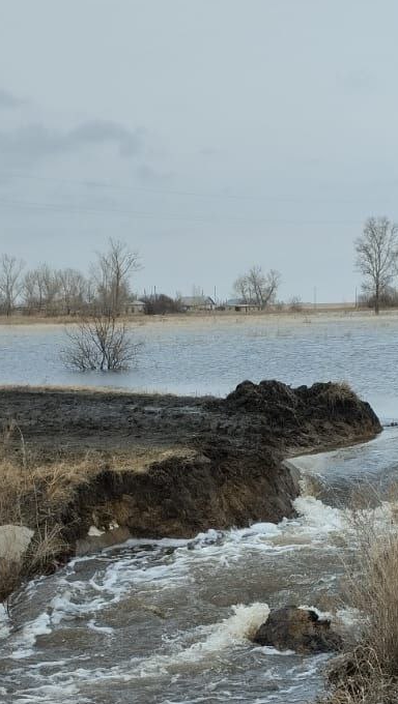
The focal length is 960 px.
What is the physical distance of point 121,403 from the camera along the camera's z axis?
20.6 metres

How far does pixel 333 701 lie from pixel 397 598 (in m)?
0.77

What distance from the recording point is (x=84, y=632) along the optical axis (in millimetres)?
7969

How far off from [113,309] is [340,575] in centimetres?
3147

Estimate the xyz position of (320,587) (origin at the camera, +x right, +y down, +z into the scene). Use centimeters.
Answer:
(115, 223, 887)

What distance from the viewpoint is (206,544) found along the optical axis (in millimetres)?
10919

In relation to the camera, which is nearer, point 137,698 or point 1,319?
point 137,698

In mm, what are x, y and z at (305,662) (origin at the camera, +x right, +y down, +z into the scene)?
(805, 2359, 7081)

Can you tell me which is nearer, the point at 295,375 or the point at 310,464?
the point at 310,464

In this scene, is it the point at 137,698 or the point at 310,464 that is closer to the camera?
the point at 137,698

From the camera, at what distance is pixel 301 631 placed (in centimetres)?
745

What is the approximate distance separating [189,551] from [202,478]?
182 cm

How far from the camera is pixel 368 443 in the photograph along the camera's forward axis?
18.2 m

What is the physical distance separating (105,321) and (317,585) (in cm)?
2676

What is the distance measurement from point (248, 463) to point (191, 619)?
16.9 ft

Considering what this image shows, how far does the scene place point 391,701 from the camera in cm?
559

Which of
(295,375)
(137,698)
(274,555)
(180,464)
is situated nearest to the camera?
(137,698)

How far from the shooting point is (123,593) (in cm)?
894

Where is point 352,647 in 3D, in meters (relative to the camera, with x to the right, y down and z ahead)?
(1.08, 2.08, 6.54)

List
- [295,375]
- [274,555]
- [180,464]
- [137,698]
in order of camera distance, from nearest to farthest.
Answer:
[137,698] → [274,555] → [180,464] → [295,375]

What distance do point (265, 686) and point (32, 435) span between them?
8.69 meters

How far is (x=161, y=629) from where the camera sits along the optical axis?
7942 mm

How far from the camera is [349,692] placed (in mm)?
5899
